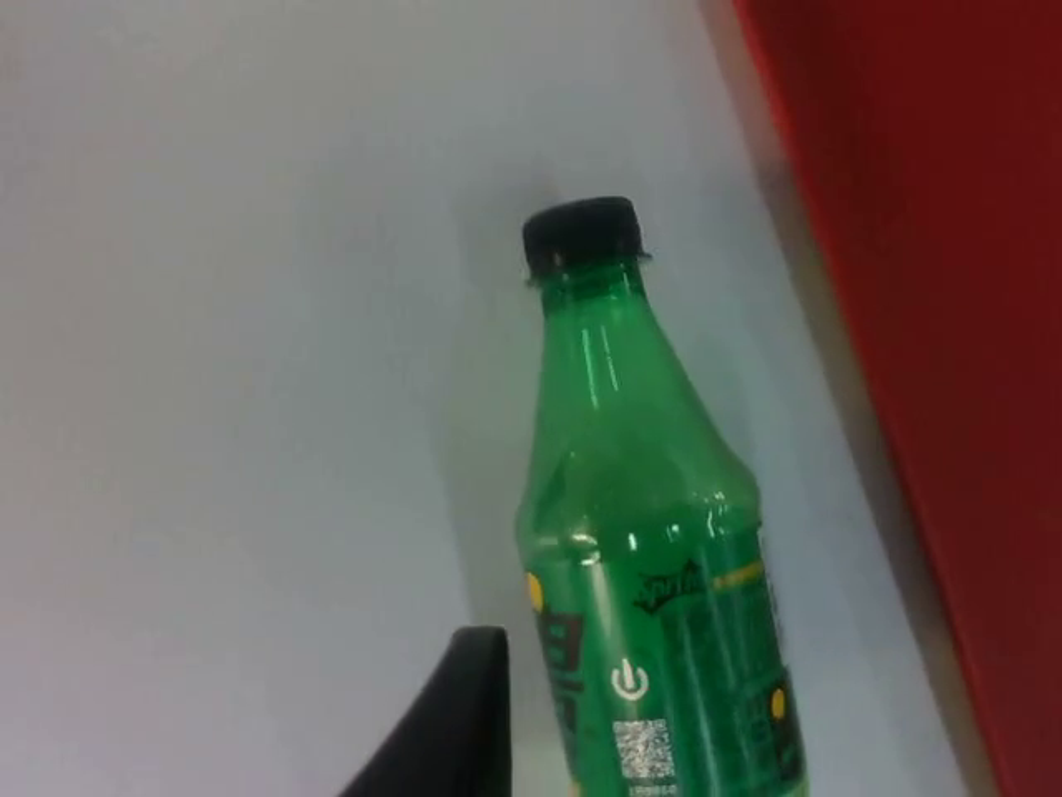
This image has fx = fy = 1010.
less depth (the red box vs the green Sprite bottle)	The green Sprite bottle
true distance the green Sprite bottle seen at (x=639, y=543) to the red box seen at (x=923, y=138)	167 mm
